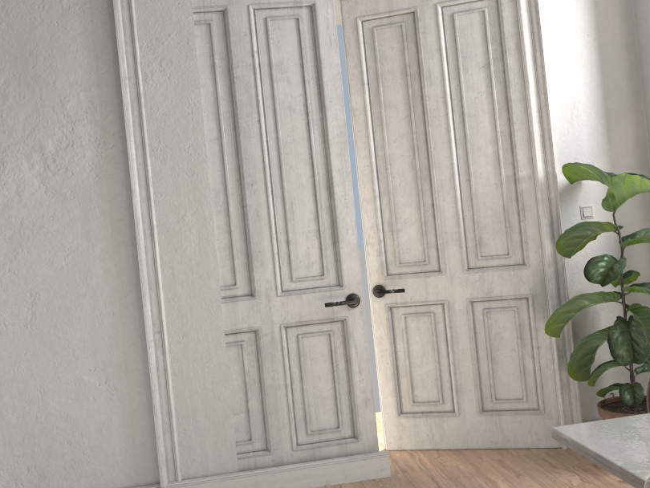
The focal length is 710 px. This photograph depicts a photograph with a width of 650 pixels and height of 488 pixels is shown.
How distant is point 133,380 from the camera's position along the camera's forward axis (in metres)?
3.81

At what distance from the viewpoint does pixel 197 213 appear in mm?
3848

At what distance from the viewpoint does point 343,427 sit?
158 inches

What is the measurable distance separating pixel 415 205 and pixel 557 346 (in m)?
1.16

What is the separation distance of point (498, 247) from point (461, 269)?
0.84 feet

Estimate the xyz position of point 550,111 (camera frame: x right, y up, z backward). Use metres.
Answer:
(1.32, 0.77, -4.13)

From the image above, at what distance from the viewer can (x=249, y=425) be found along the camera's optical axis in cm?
394

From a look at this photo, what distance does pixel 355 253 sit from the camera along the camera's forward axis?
3996 mm

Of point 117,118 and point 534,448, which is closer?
point 117,118

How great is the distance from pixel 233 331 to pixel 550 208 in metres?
1.94

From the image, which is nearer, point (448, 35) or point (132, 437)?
point (132, 437)

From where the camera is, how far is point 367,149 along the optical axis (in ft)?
14.4

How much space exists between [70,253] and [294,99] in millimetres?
1473

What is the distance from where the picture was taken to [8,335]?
372cm

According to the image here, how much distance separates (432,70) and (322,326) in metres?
1.66

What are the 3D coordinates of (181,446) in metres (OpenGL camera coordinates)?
(-0.77, -1.09, -3.85)

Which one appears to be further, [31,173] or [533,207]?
[533,207]

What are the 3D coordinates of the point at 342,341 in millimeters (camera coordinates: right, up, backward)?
(97, -546, -4009)

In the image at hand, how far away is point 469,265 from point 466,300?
21 cm

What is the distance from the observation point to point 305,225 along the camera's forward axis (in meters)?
3.98

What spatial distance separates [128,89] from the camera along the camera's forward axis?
3.77 metres
